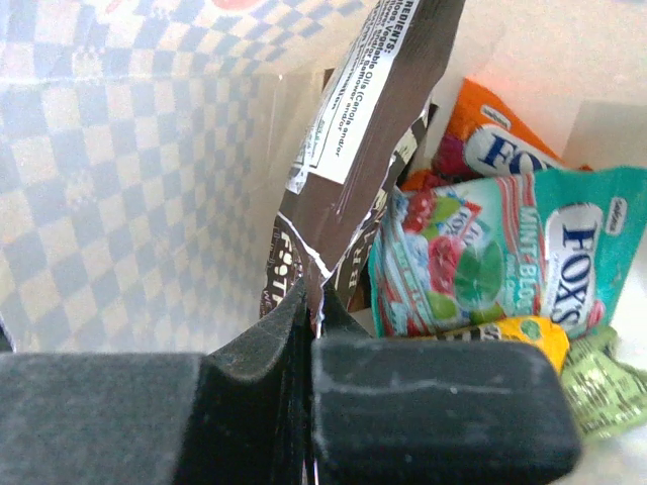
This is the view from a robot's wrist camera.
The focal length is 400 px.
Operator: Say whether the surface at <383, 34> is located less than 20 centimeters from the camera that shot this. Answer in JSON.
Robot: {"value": true}
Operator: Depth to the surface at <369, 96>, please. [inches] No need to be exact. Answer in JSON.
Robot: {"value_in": 5}
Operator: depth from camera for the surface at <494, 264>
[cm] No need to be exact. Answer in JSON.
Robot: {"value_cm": 25}
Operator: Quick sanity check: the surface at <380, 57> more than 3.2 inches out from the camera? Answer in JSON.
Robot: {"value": true}
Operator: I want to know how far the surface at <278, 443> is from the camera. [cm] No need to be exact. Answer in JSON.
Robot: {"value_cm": 6}
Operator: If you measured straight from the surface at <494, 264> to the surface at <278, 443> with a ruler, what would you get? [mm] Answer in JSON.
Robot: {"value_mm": 225}
